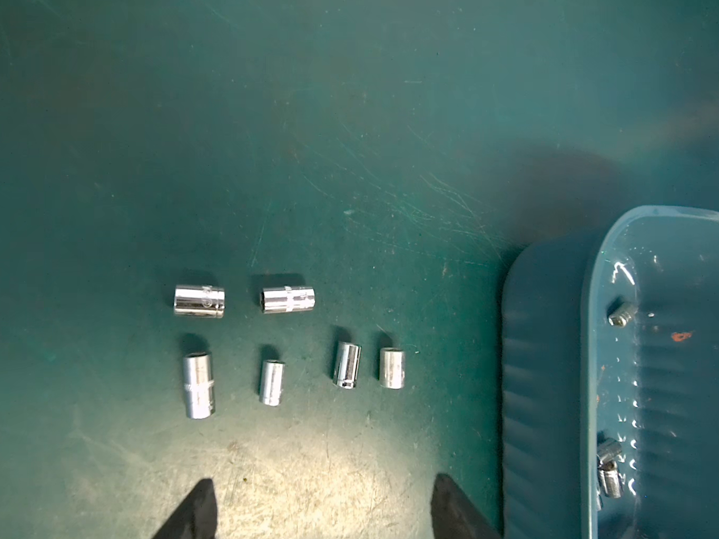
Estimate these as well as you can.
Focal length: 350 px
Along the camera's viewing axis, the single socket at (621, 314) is 28.1 centimeters out.
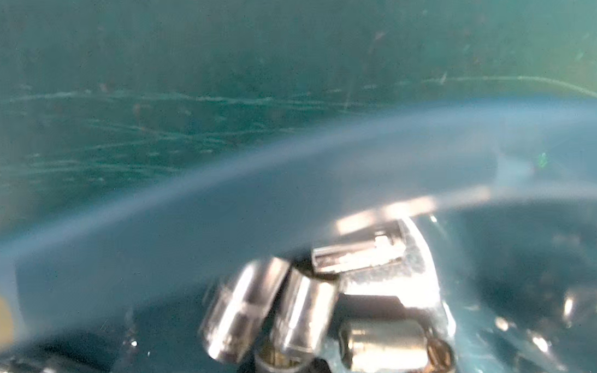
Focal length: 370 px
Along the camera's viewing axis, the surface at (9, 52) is 6.8 centimeters out.
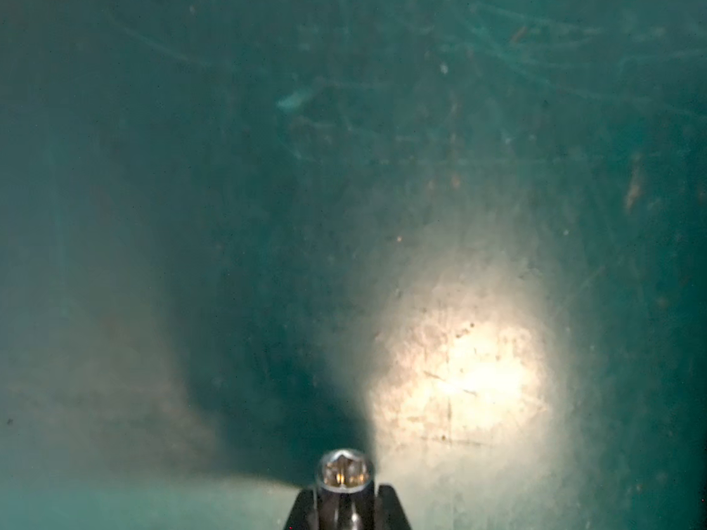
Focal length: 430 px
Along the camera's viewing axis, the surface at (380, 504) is 8.7 centimeters out.
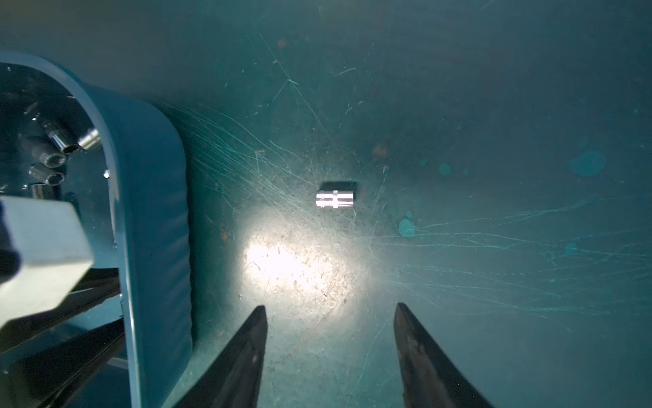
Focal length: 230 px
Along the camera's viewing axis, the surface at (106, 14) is 16.2 centimeters out.
